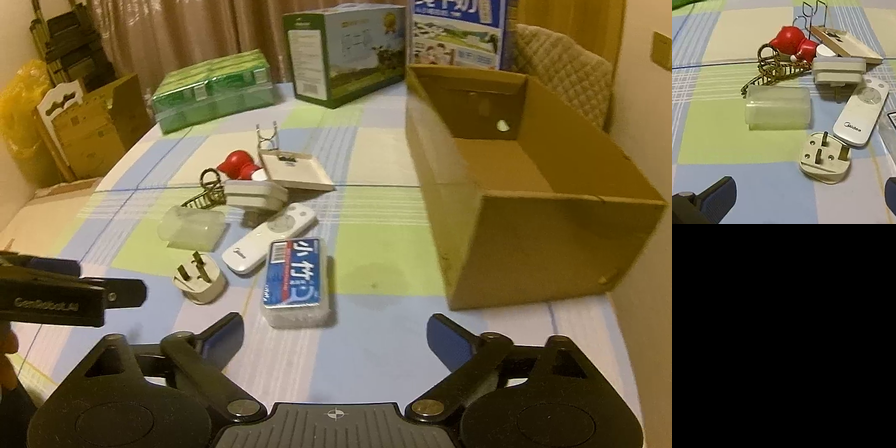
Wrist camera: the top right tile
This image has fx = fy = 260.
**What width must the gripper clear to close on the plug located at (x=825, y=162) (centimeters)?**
5.2 centimeters.

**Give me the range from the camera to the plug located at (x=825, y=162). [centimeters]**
25.0 centimeters.

